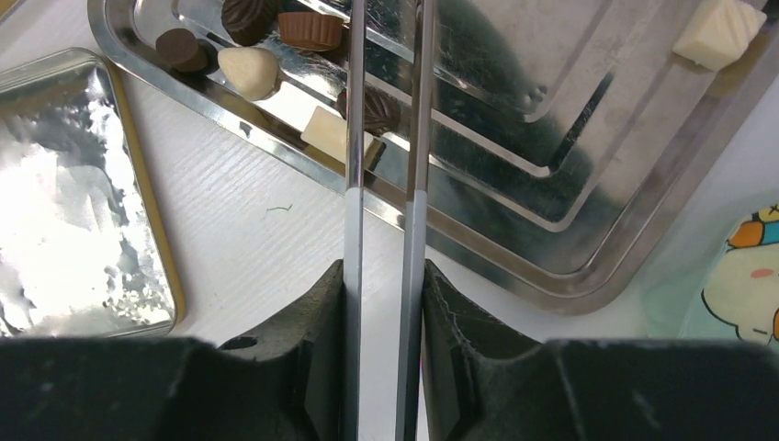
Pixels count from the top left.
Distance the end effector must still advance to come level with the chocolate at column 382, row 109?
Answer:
around 10 centimeters
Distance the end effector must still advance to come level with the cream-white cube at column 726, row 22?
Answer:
around 11 centimeters
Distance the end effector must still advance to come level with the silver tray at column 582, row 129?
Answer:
around 9 centimeters
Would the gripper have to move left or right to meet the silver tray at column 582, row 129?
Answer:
right
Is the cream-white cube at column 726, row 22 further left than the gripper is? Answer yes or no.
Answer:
no
